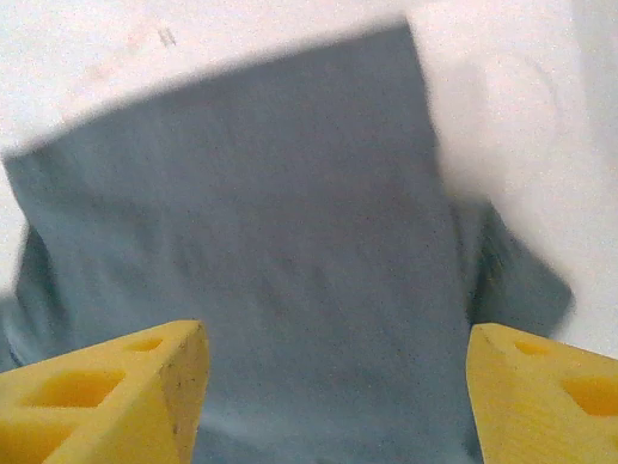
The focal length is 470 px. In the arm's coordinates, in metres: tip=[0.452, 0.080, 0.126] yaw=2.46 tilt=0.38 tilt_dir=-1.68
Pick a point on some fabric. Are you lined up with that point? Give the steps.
Fabric: pixel (263, 201)
Spot straight below the gripper: (391, 219)
Offset right in the image ≈ -0.057 m
Offset up in the image ≈ 0.005 m
Image right, in the arm's axes = (cos(yaw), sin(yaw)) = (cos(2.46), sin(2.46)) = (-0.777, 0.630)
Image up, in the arm's axes = (-sin(yaw), cos(yaw)) = (-0.630, -0.777)
Move = offset right × image right + offset up × image up = -0.057 × (-0.777, 0.630) + 0.005 × (-0.630, -0.777) = (0.041, -0.040) m
Target = tip + move = (0.452, 0.080) + (0.041, -0.040) = (0.493, 0.040) m
Length of the move = √(0.041² + (-0.040)²) = 0.057 m
Lined up (within 0.02 m)? 0.057 ≥ 0.02, so no
